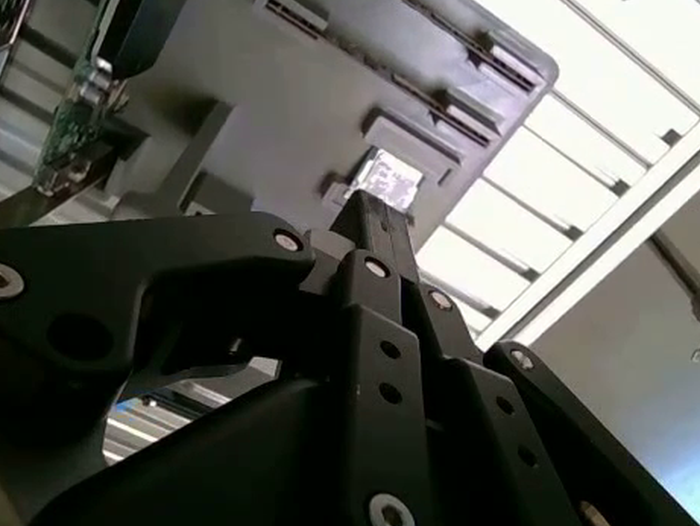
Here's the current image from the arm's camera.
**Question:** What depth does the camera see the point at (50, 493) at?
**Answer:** Approximately 6.2 centimeters

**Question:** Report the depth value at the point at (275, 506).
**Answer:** Approximately 6.7 centimeters

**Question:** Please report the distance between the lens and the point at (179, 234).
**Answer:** Approximately 9.8 centimeters

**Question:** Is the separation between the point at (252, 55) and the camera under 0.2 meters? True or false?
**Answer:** False

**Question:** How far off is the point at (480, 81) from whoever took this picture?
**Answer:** Approximately 32.1 centimeters

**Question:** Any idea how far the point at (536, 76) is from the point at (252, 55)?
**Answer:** Approximately 14.9 centimeters

